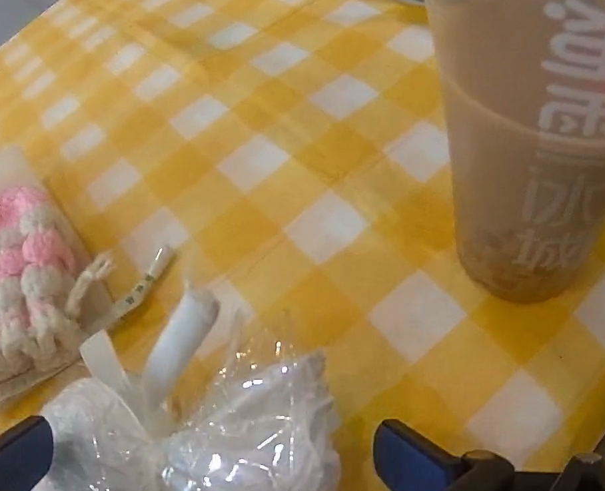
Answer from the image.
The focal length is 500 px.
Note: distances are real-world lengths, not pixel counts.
Between pixel (510, 406) and pixel (352, 371), how far is it? Use a full sentence. Answer: Pixel (352, 371) and pixel (510, 406) sit about 57 millimetres from each other.
Guess how far pixel (517, 22) is from the lens. Use a full sentence. Answer: The distance between the lens and pixel (517, 22) is 79 millimetres.
Is pixel (115, 103) nearer the camera than pixel (510, 406) is? Answer: No.
Where along the depth axis is pixel (352, 371), counting from the camera? Use a full sentence. Answer: In camera coordinates, pixel (352, 371) has a depth of 171 millimetres.
What's the as-the-crow-flies distance from pixel (280, 70) to pixel (517, 22)? Use a full sentence. Answer: Pixel (280, 70) and pixel (517, 22) are 204 millimetres apart.
Give me the difference in range between pixel (280, 70) and pixel (347, 272), the first being farther. Use a full sentence. Answer: The range offset of pixel (280, 70) beyond pixel (347, 272) is 75 millimetres.
What distance is pixel (419, 140) from the camera at? Use a full sentence. Answer: Seen from the camera, pixel (419, 140) lies at a depth of 222 millimetres.
